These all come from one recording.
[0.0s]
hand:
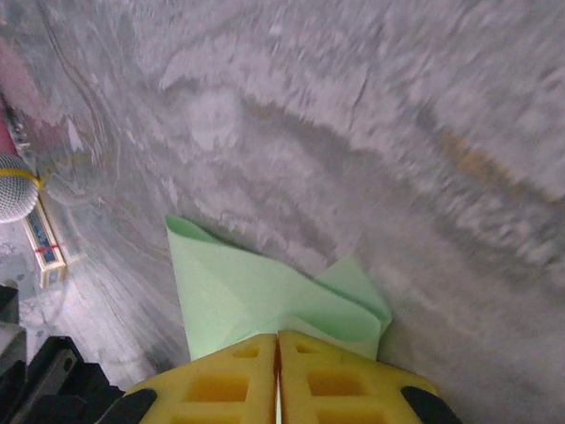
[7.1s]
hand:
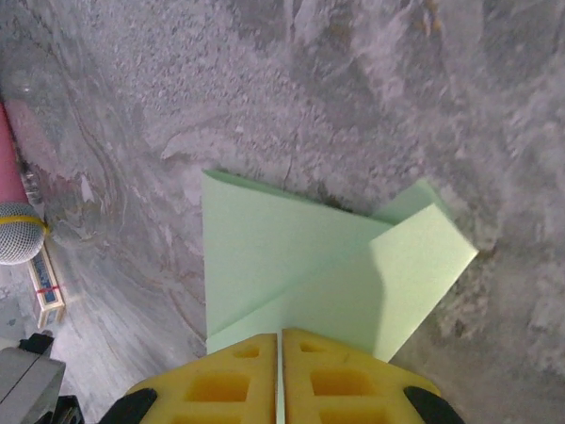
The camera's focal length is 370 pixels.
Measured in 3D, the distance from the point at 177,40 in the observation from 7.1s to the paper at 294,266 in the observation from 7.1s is 9 centimetres.
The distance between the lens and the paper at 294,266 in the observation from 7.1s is 8 centimetres.
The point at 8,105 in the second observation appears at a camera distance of 36 centimetres.
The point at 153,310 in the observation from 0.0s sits 17 centimetres from the camera.
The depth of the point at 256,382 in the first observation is 7 centimetres.
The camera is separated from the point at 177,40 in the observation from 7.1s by 12 centimetres.
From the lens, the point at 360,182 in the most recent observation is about 8 centimetres away.
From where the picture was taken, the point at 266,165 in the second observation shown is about 10 centimetres away.
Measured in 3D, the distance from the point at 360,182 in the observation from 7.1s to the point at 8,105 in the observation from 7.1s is 42 centimetres.
